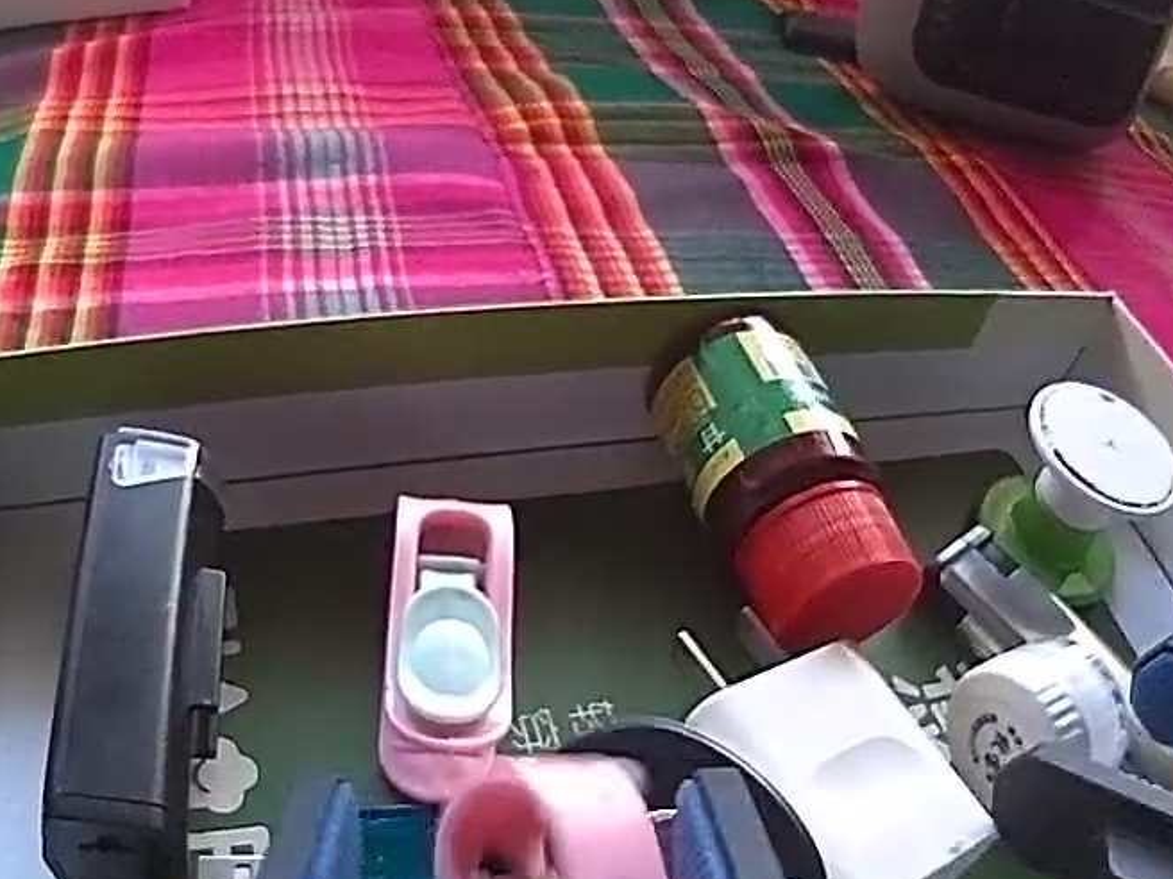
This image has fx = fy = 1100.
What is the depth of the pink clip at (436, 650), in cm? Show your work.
Physical size ≈ 1.7 cm
Edges: (386, 647), (509, 656)
Size in the image = √((509 - 386)² + (656 - 647)²) = 123 px
Distance from the camera = focal length × physical size / size in the image = 1100 × 1.7 / 123 = 15.2 cm
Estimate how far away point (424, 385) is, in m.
0.19
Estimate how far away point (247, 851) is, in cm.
14.8
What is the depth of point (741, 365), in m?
0.19
